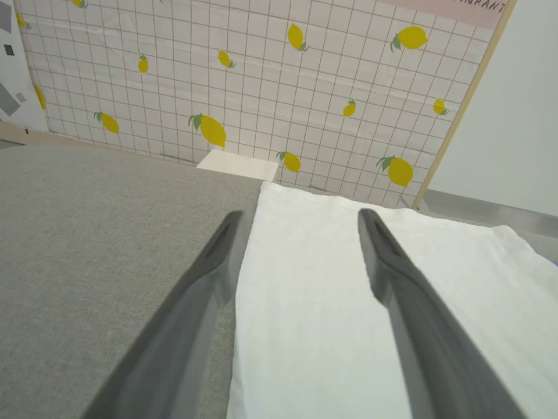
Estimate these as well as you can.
the white grid-patterned wall panel located at column 269, row 87 depth (from camera) = 0.794m
the surface at column 310, row 289 distance from viewpoint = 0.251m
closer to camera (the surface at column 170, row 209 vs the surface at column 417, row 144) = The surface at column 170, row 209
nearer of the surface at column 242, row 157 and the surface at column 196, row 190 = The surface at column 196, row 190
spatial distance the white grid-patterned wall panel located at column 269, row 87 to the surface at column 523, row 53 = 0.756m
